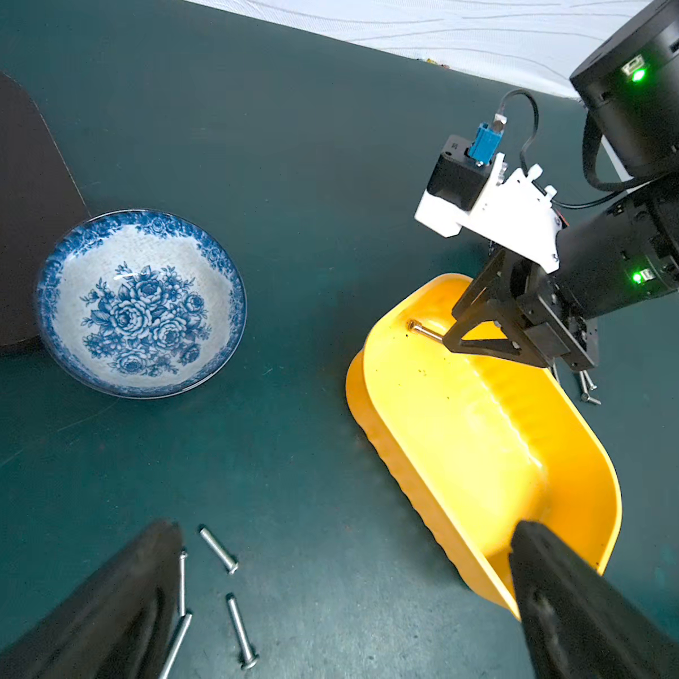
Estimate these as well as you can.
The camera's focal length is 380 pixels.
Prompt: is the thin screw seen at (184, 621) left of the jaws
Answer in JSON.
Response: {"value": true}

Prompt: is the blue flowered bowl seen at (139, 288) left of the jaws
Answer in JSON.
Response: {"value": true}

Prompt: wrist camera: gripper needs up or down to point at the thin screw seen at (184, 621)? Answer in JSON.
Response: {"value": "down"}

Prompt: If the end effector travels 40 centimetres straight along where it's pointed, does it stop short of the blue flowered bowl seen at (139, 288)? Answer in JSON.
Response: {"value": false}

